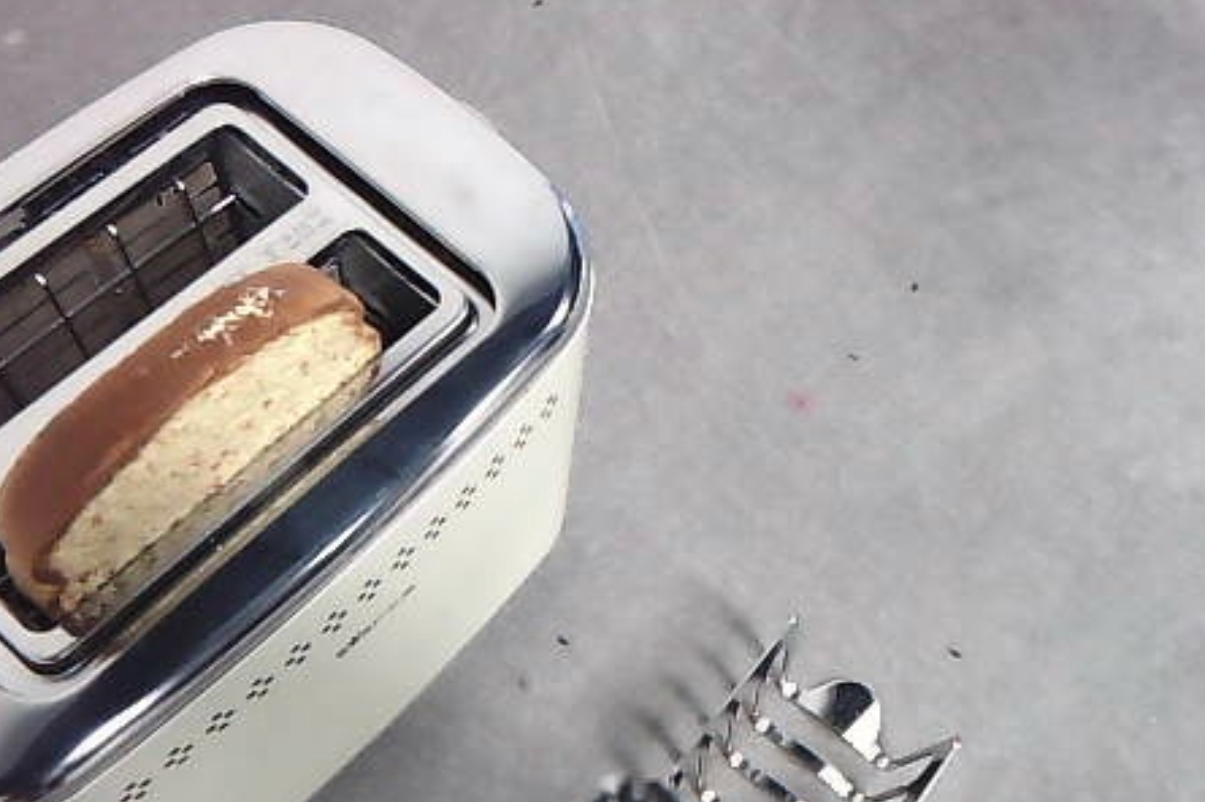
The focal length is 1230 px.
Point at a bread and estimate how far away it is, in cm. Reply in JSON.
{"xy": [142, 464], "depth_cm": 27.6}
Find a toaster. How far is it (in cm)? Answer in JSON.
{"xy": [112, 762], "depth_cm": 30.1}
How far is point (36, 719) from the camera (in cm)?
29.6
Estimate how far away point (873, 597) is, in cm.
52.8
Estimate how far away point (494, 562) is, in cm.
43.9
